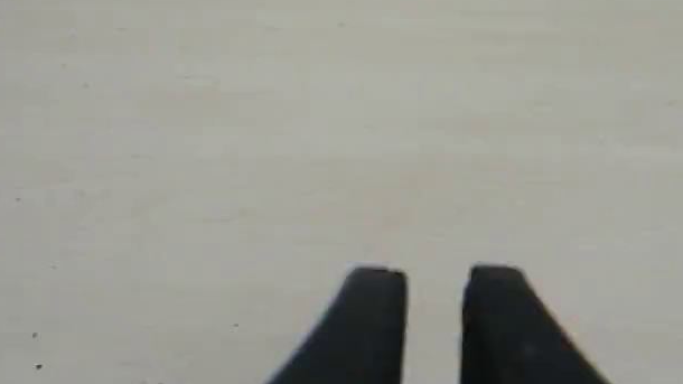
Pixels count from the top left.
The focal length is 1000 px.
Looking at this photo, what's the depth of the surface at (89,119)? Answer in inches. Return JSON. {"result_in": 18.5}
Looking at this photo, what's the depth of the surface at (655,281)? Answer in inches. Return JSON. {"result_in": 14.9}
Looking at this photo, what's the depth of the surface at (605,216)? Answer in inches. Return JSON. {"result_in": 16.2}
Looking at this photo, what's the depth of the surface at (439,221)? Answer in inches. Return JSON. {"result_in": 16.1}
